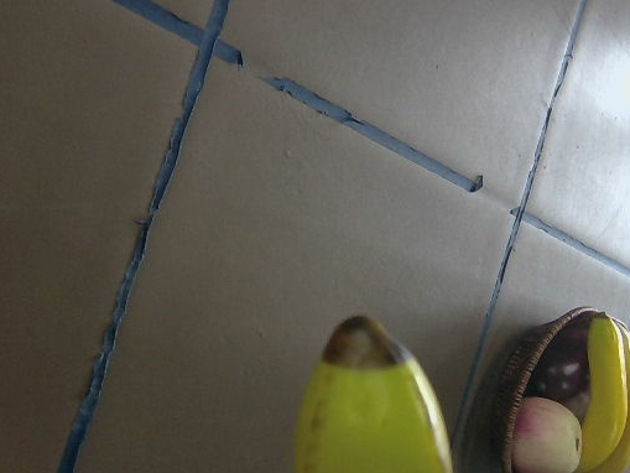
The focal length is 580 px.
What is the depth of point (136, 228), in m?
0.330
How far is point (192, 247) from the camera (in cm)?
35.6
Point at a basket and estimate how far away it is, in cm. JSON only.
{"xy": [537, 341], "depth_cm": 60.9}
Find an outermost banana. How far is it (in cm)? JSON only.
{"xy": [373, 440], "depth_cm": 12.6}
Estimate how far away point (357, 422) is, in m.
0.129
